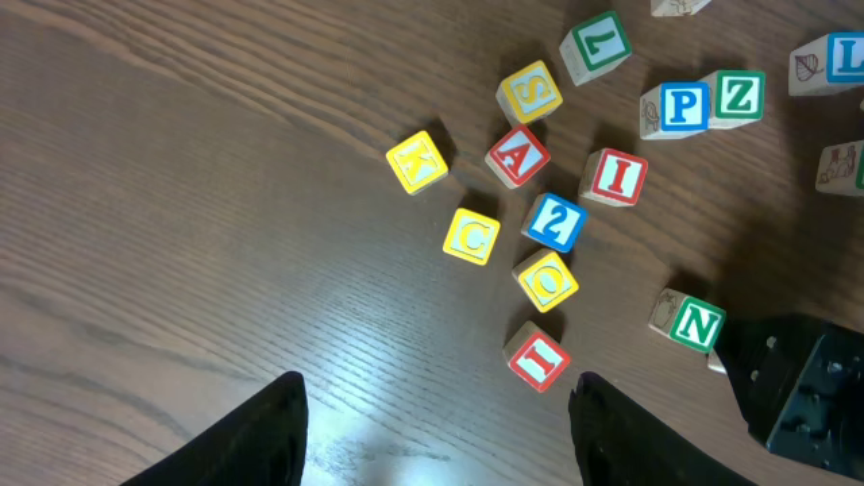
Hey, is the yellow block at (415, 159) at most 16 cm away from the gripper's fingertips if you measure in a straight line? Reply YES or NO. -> NO
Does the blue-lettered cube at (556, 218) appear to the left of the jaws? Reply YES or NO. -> NO
